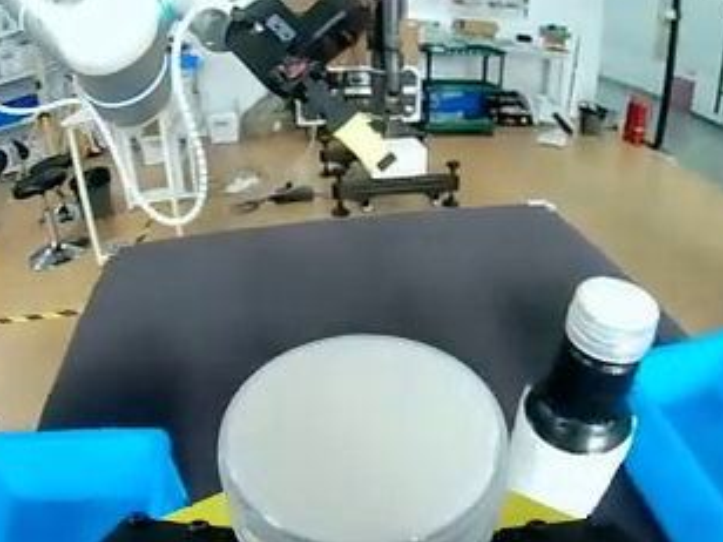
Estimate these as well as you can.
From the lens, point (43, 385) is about 5 ft away.
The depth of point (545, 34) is 13 ft.
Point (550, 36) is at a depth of 13 ft.
